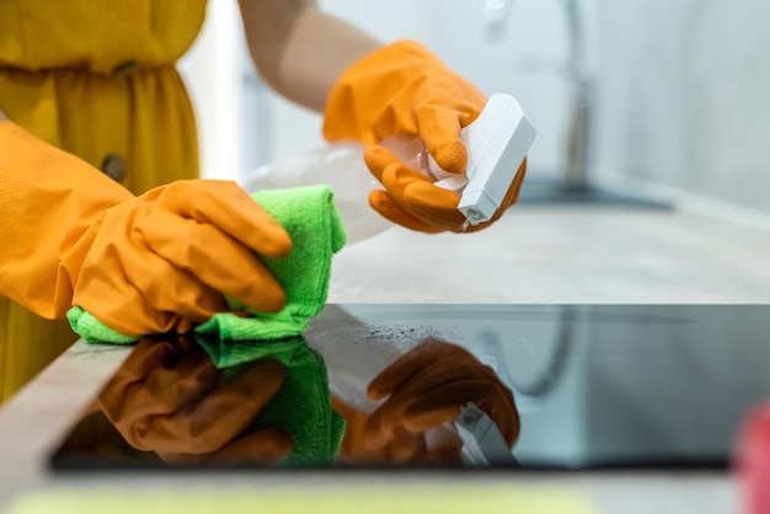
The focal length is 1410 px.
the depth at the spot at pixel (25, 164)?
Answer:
Maybe 40.2 in.
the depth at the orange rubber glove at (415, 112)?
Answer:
Maybe 45.0 in.
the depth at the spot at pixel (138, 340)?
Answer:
Maybe 36.7 in.
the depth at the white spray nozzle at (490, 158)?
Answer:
Maybe 38.6 in.
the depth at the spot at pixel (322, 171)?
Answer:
Maybe 48.8 in.
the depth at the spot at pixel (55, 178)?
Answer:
Maybe 40.3 in.
